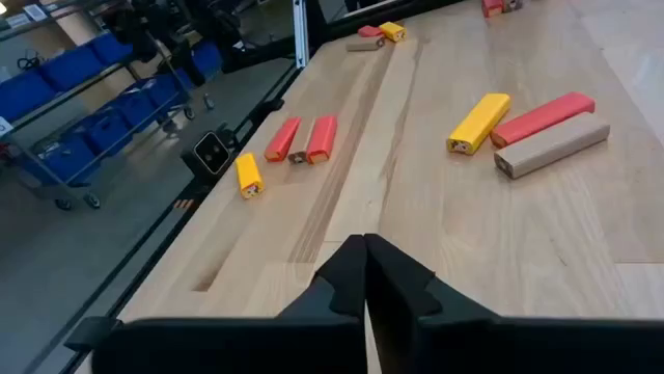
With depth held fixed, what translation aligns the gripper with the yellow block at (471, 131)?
10.7 cm to the right; 0.1 cm up
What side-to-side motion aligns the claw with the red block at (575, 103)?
18.2 cm to the right
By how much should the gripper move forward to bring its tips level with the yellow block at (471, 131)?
about 19.1 cm
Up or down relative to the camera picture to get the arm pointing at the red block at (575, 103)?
up
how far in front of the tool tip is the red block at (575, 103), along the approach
about 17.6 cm
